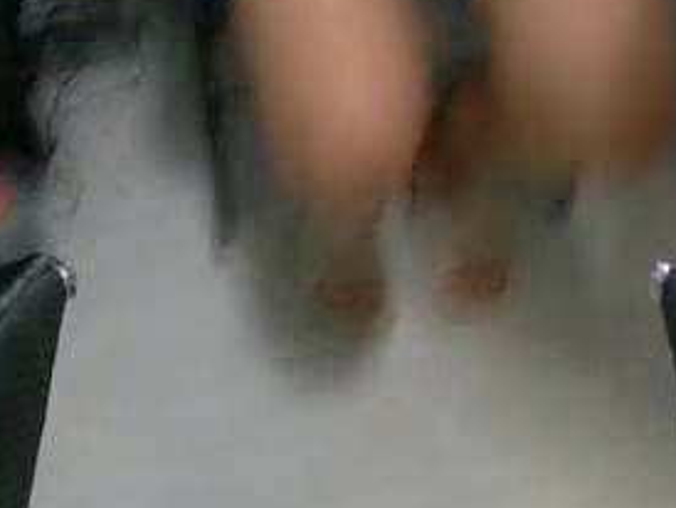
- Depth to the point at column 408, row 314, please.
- About 44.1 inches.
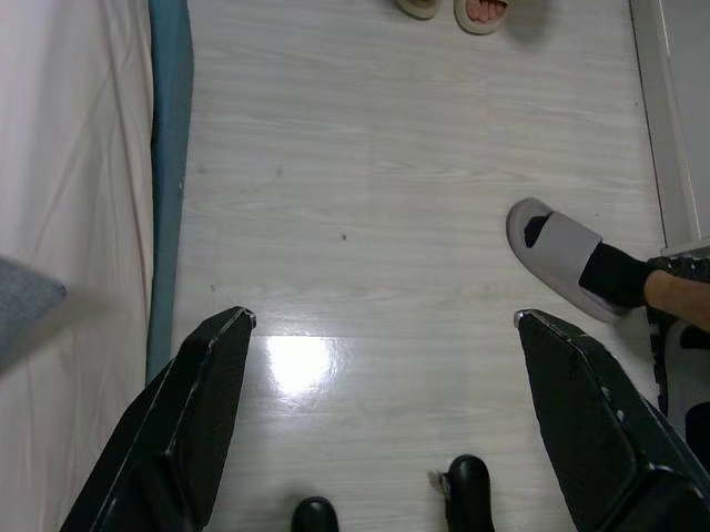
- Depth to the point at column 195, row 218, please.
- About 28.2 inches.
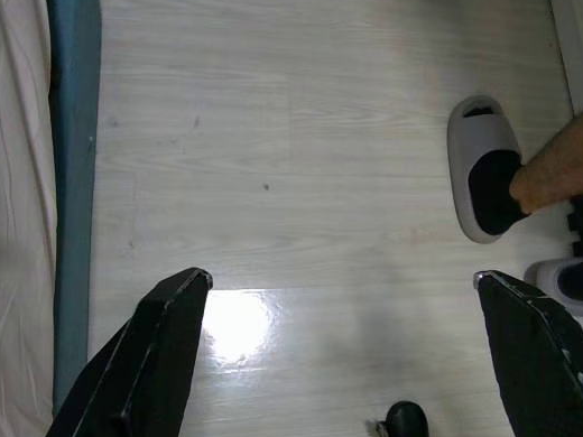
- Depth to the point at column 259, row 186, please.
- About 29.3 inches.
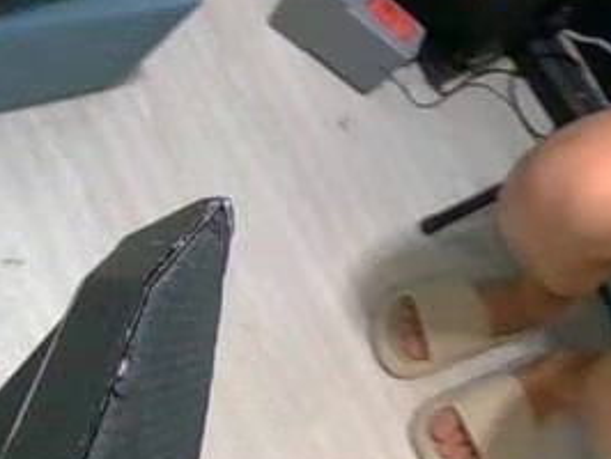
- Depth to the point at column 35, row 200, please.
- About 38.2 inches.
